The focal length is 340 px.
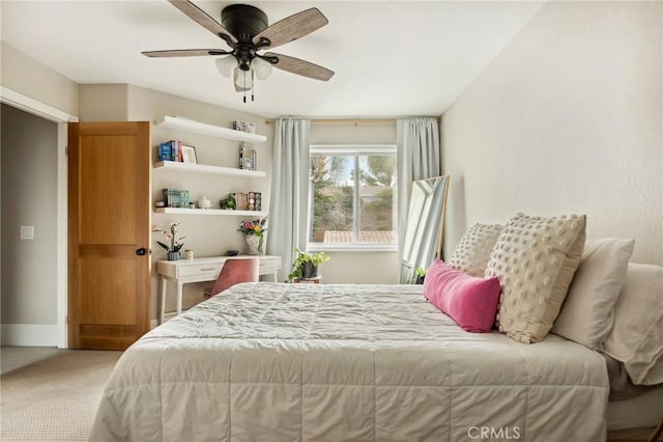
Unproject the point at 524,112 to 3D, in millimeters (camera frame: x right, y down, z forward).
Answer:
(1315, -737, 2289)

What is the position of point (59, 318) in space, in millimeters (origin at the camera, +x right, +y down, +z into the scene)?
(-2587, 921, 3199)

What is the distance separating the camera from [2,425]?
194 centimetres

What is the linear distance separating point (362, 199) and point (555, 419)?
11.9ft

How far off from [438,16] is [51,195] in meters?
3.74

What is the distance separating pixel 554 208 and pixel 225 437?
2.05 metres

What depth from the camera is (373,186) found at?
4629 millimetres

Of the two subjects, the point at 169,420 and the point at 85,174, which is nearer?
the point at 169,420

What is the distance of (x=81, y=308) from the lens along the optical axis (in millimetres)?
3184

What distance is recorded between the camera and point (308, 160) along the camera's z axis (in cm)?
438

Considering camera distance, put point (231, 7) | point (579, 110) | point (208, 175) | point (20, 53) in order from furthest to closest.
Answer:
point (208, 175) > point (20, 53) > point (231, 7) > point (579, 110)

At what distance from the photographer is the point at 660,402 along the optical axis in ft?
3.85

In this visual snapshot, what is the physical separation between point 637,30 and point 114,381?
253 cm

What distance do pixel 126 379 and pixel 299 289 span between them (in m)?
1.26

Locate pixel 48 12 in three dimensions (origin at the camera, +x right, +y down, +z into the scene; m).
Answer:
(-1.86, -1.36, 2.20)

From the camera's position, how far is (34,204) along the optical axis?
10.8ft

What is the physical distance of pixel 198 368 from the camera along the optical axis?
1.23 m

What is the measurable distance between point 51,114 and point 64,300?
1.71 meters

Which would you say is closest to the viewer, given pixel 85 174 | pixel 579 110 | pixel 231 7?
pixel 579 110

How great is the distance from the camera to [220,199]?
4078 millimetres

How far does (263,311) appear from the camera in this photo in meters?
1.81

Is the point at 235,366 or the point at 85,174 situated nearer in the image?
the point at 235,366

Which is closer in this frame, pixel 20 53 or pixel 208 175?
pixel 20 53
